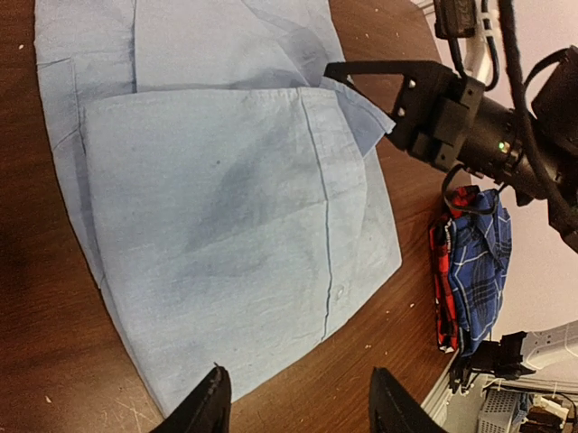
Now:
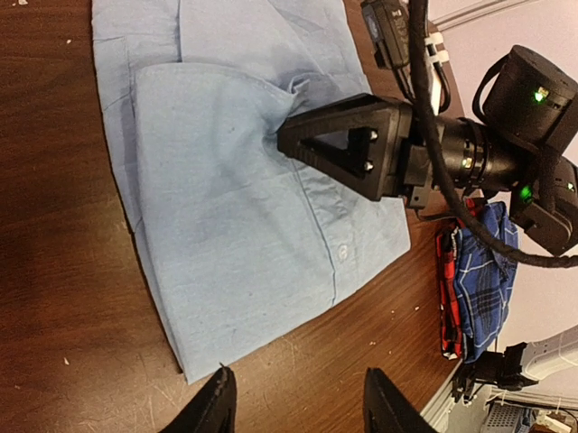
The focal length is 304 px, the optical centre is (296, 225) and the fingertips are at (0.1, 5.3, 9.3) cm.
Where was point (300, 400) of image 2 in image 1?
[296, 413]
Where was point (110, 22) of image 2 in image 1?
[55, 41]
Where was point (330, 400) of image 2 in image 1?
[327, 409]
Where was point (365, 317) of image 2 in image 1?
[359, 320]
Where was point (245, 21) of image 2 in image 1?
[213, 25]
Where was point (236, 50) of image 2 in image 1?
[203, 61]
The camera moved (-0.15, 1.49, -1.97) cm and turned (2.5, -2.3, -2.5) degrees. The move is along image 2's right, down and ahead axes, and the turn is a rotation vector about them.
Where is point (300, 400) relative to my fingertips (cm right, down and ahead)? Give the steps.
In image 1: (296, 413)
Lens distortion: too large to triangulate
Depth by eye ≈ 23.8 cm
Right of the camera ≈ 0.3 cm
Down from the camera ≈ 15.5 cm
Offset = (right, down, depth) − fingertips = (0.3, 15.5, 23.8) − (0.1, 5.3, 9.3) = (0.2, 10.2, 14.5) cm
Between the fingers? no
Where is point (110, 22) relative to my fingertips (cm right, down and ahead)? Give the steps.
In image 1: (55, 41)
Lens distortion: too large to triangulate
Depth by eye ≈ 14.3 cm
Right of the camera ≈ -12.2 cm
Down from the camera ≈ -13.4 cm
Offset = (right, down, depth) − fingertips = (-12.2, -13.4, 14.3) − (0.1, 5.3, 9.3) = (-12.3, -18.7, 5.0) cm
Between the fingers? no
